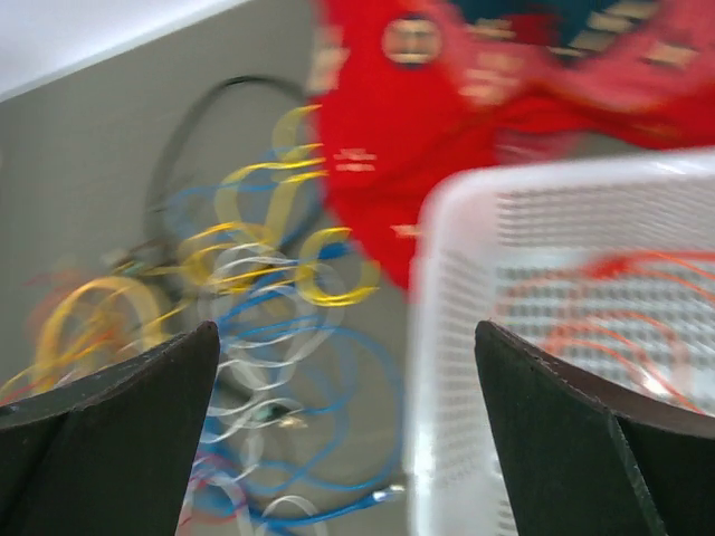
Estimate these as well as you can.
1. Is pixel (460, 495) at a shallower depth than pixel (143, 493)? Reply YES or NO.
NO.
2. Please tell me the depth of pixel (187, 19) as seen from the camera. I need it in metres. Round it.
0.57 meters.
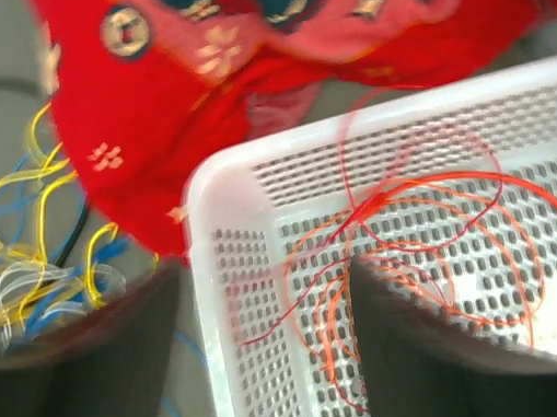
3. Is pixel (283, 16) at a shallower depth than pixel (362, 195)? Reply YES or NO.
YES.
4. Please tell me the depth of pixel (53, 228) as seen from the camera. I need it in metres. Round it.
0.41 meters.
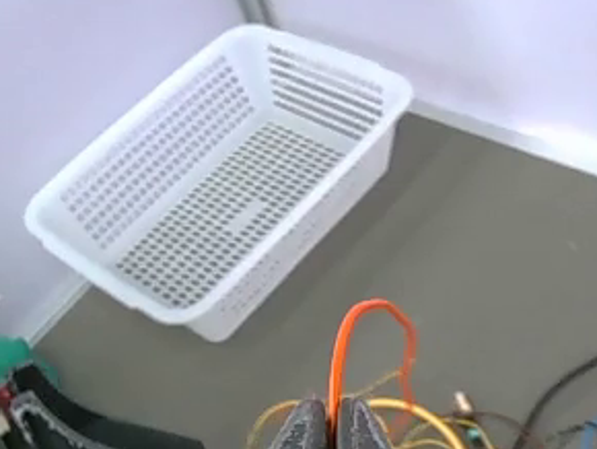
5. Is pixel (482, 36) at a shallower depth than pixel (569, 297)? Reply YES or NO.
NO.
6. Please tell me the depth of pixel (268, 73) as seen from the camera. I need it in metres. Round it.
0.96 meters.
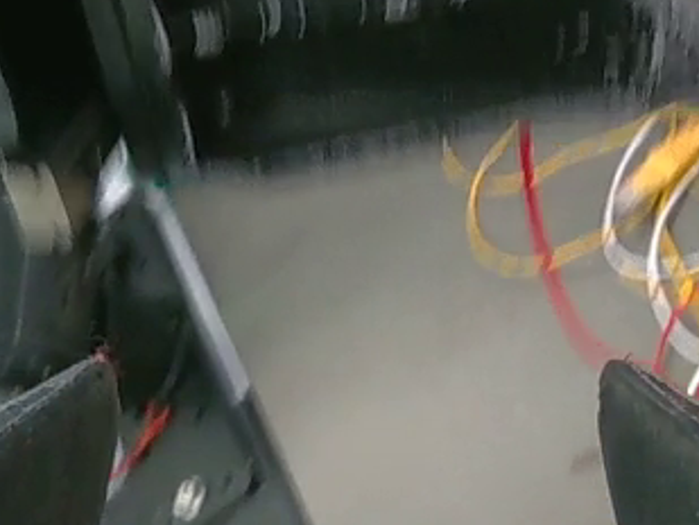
7. Is pixel (686, 139) at a shallower depth than pixel (91, 394)? Reply YES or NO.
NO.
8. Please tell me the depth of pixel (204, 437) as seen from the camera. I need it in metres. Round it.
0.46 meters.
